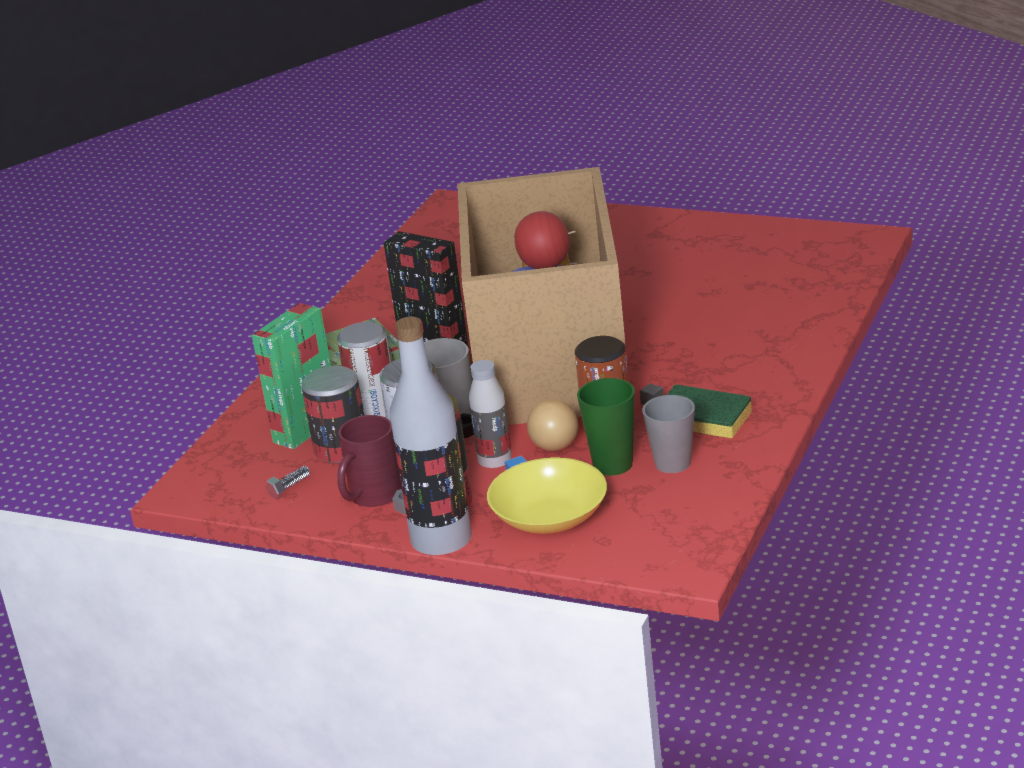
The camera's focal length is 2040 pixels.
- Report the depth value at the bolt at (286, 482). I need it in m. Number only.
= 2.62
- Work out how far the spot at (898, 406) is from the camera's viewpoint. I need it in m. Number only.
= 3.96
- So how far away from us is the mug at (368, 461) in this picture, in m? Number only.
= 2.55
- What is the depth value of the can at (330, 408), in m? Number only.
= 2.63
- Checking: how far is the box at (426, 284) from my camera right now, in m? Number only.
= 2.83
